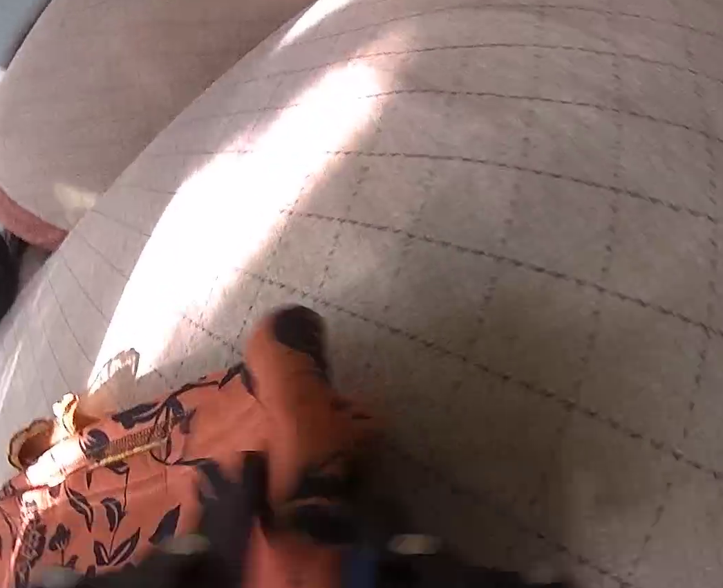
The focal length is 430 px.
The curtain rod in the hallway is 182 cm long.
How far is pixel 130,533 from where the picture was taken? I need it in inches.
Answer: 5.8
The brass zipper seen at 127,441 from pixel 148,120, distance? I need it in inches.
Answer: 14.5
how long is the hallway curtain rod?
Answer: 182 cm
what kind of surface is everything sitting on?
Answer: It's a light grey-beige fabric surface with a grid of dark stitched lines.
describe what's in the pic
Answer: An orange fabric item with a dark leaf print and a zipper lies on pale grid-patterned fabric, with a bright patch of sunlight across it and a blurry orange and black shape in front.
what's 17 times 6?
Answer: 102
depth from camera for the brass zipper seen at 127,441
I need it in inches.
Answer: 7.0
